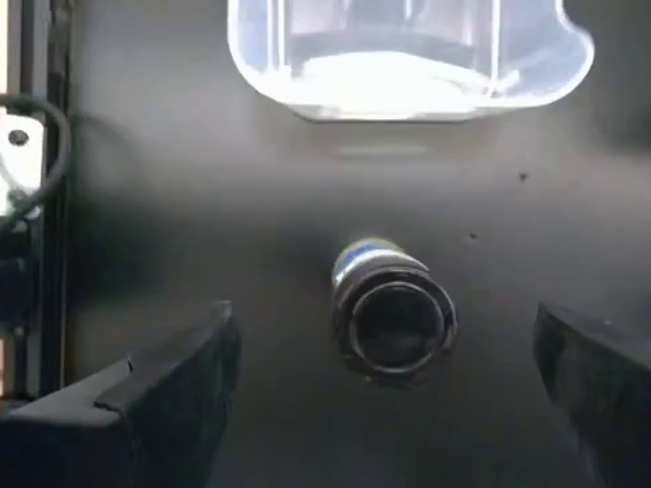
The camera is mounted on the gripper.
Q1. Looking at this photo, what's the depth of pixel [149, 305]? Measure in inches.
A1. 10.3

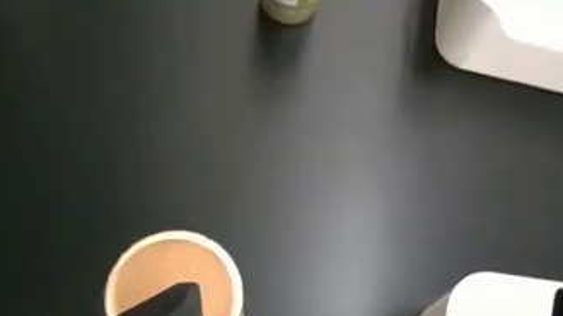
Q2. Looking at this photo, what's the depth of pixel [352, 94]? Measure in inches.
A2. 16.5

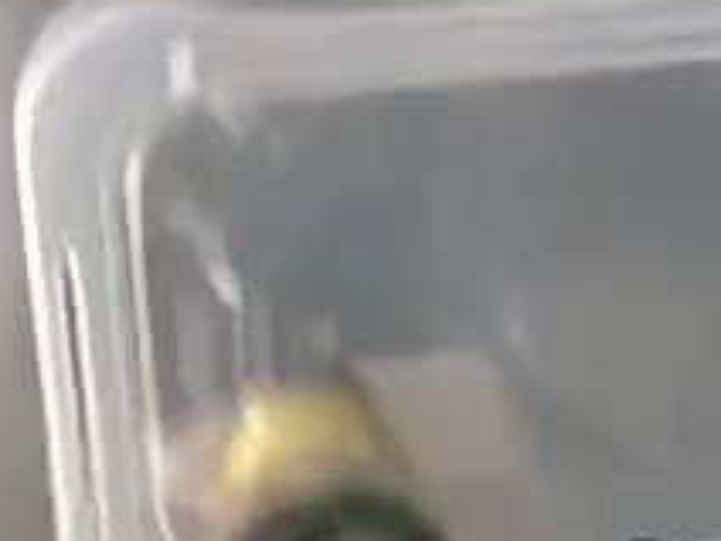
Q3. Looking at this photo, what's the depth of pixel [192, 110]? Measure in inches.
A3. 10.1

